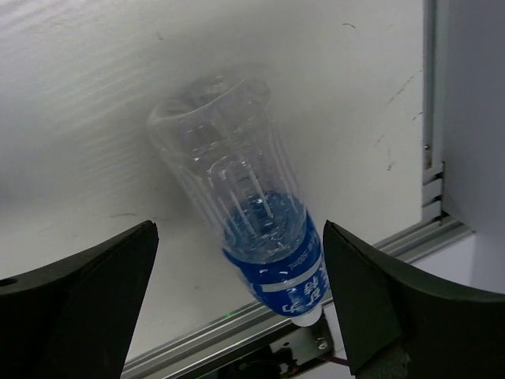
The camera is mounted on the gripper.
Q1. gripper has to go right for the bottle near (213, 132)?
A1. No

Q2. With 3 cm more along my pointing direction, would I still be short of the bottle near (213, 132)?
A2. Yes

